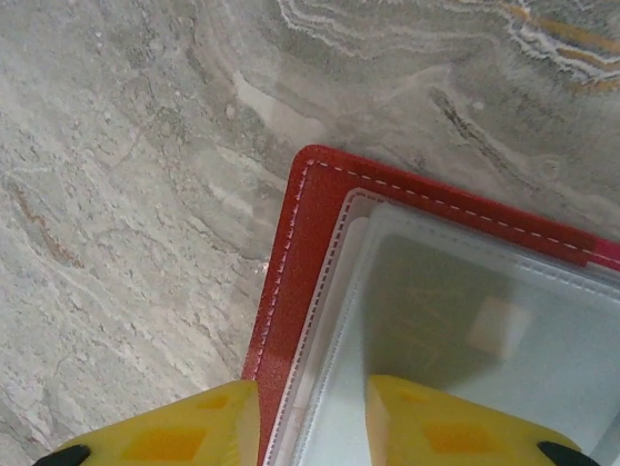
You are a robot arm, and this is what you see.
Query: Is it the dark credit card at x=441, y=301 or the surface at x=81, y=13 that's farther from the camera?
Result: The farther one is the surface at x=81, y=13.
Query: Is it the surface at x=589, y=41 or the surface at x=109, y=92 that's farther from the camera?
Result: The farther one is the surface at x=109, y=92.
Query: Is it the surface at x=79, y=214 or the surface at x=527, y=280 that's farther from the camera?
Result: The farther one is the surface at x=79, y=214.
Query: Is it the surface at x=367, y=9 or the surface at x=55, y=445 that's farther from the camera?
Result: The farther one is the surface at x=55, y=445.
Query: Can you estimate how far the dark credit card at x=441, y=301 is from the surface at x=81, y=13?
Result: 10.9cm
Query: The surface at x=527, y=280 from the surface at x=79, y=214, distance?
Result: Somewhere around 11.9cm.
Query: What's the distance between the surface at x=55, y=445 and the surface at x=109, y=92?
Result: Looks like 14.3cm.
